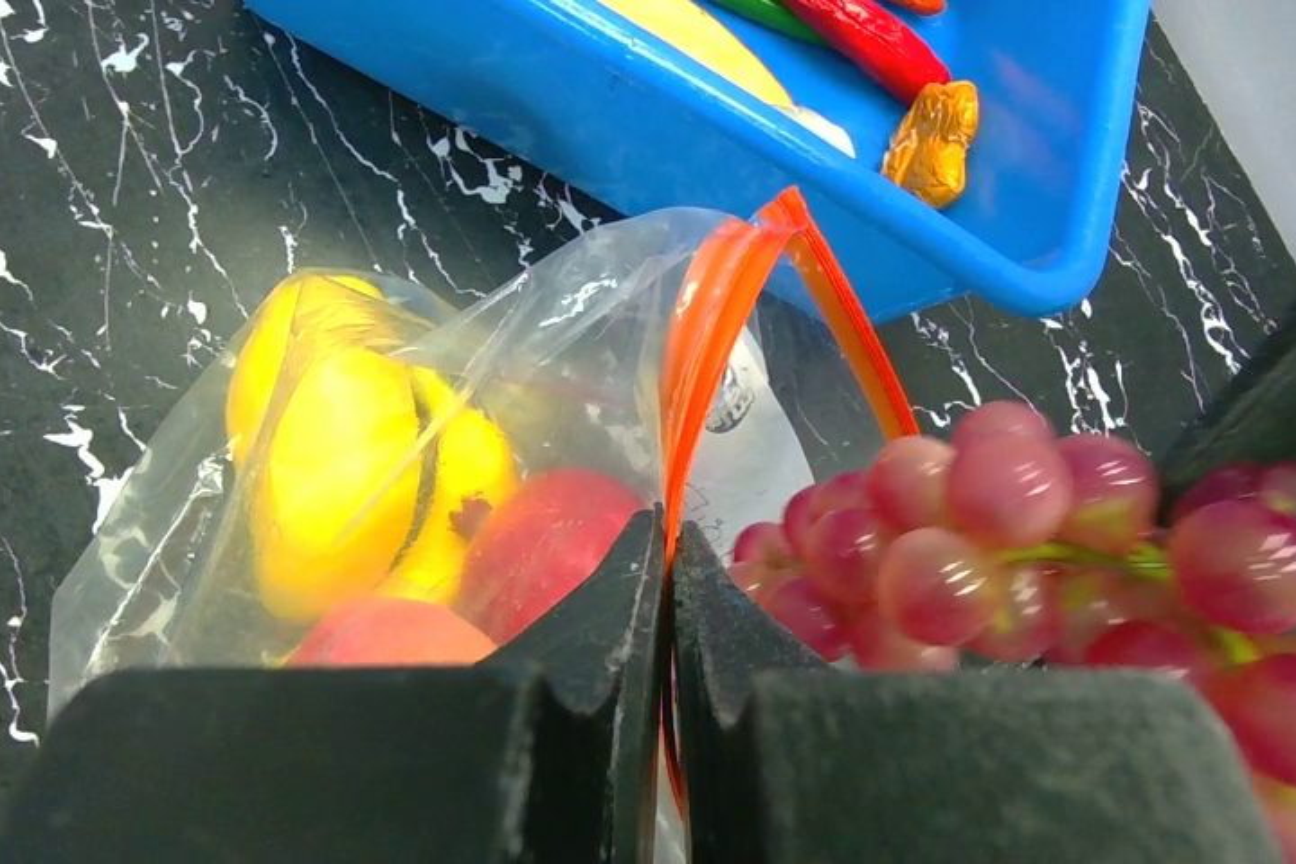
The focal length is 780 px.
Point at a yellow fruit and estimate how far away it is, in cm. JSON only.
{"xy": [333, 513], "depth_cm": 25.3}
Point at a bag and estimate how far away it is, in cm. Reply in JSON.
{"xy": [402, 467], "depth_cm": 25.3}
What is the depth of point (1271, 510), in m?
0.117
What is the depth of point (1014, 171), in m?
0.352
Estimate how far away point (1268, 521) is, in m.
0.114
